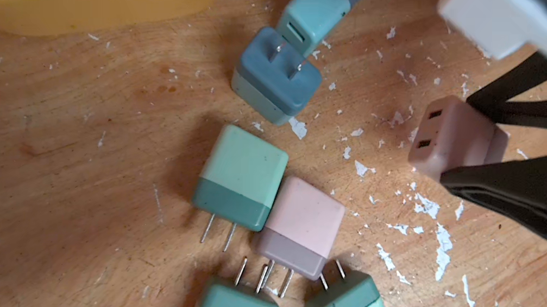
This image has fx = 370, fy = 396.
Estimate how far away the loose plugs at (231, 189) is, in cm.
19.2
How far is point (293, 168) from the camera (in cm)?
23.6
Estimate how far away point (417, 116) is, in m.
0.274
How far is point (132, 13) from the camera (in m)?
0.178
